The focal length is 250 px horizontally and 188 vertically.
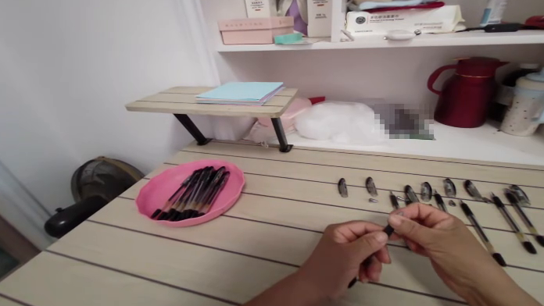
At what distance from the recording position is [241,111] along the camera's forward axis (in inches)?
17.30

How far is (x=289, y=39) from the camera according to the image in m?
0.479

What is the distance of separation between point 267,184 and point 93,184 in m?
0.849

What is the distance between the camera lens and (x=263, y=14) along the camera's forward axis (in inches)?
23.98

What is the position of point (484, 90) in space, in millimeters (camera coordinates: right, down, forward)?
(620, -237, 660)

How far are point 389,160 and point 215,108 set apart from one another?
16.51 inches

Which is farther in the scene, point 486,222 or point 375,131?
point 375,131

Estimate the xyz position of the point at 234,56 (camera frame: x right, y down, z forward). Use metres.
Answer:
(-0.148, -0.489, 0.879)

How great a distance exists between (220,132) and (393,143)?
0.487 metres

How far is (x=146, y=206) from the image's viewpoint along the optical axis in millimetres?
503

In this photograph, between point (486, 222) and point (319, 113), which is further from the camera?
point (319, 113)

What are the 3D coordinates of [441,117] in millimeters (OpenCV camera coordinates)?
(541, -148, 755)

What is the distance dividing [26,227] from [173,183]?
2.997 ft

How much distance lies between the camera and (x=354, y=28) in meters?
0.568

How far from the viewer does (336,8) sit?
40.3 cm

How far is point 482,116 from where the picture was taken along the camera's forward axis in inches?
28.41

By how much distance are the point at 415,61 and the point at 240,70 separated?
662mm

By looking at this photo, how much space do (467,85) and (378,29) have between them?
13.60 inches

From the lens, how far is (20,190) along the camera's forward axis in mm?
994

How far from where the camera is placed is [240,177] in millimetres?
540
